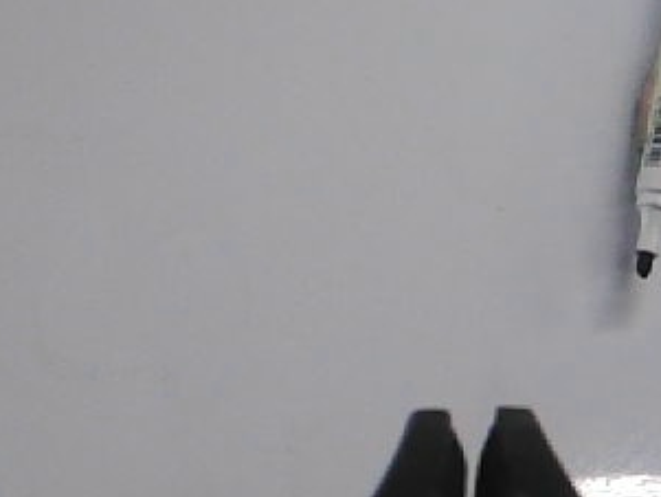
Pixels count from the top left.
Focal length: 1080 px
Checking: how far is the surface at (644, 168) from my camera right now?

Close to 326 mm.

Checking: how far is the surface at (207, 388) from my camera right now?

Close to 337 mm.

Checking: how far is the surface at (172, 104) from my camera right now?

Close to 363 mm.

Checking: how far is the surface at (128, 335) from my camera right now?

Close to 344 mm.

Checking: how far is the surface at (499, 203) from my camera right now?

Close to 345 mm.

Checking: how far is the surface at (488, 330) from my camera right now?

Close to 334 mm.

